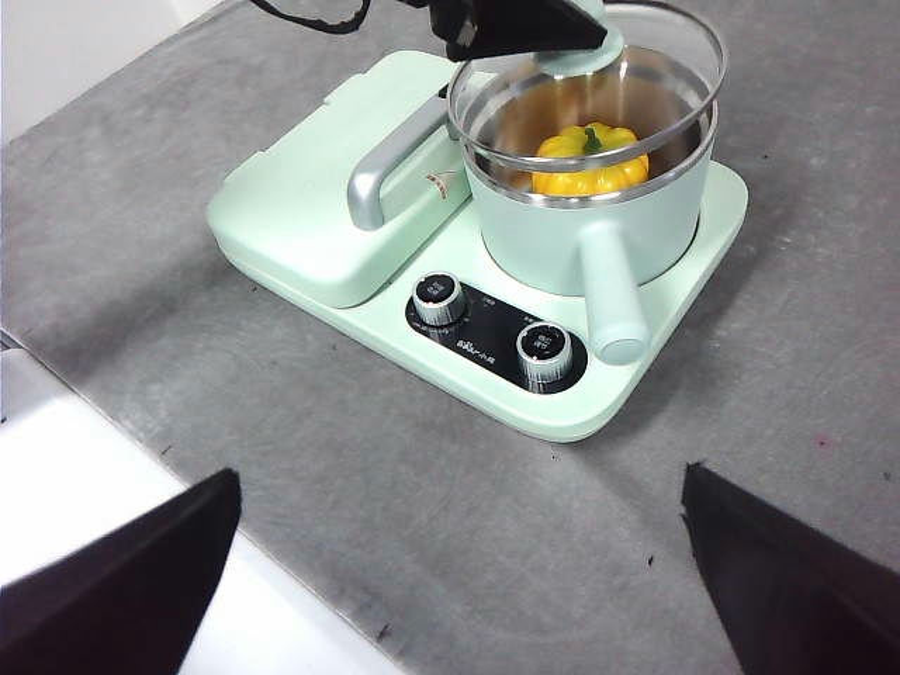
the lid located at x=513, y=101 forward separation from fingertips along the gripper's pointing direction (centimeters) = 35.0
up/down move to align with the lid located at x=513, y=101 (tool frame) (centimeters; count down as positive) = -6.4
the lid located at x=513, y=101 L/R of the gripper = right
